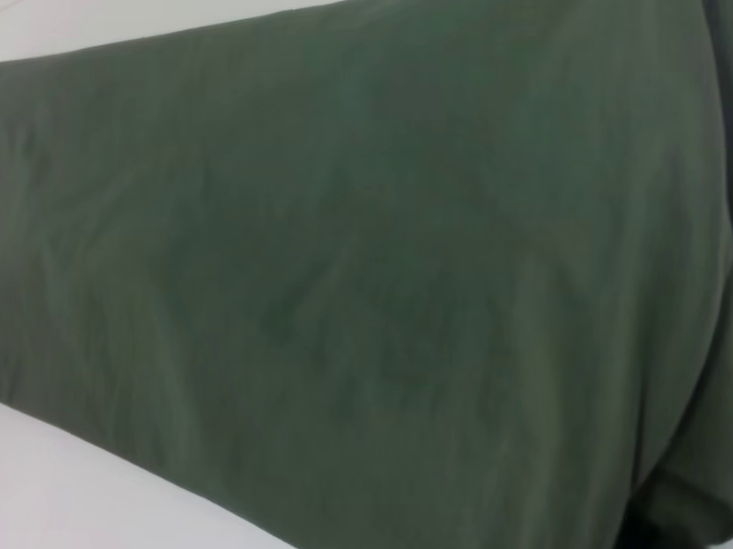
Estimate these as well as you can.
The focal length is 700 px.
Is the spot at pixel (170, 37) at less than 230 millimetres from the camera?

nope

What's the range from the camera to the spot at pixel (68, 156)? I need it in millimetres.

approximately 437 millimetres

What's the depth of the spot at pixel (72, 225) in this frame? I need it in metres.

approximately 0.414 metres

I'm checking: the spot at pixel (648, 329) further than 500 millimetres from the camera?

nope

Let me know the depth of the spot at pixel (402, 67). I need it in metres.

approximately 0.291 metres

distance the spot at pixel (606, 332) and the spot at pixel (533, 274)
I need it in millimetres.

approximately 31 millimetres

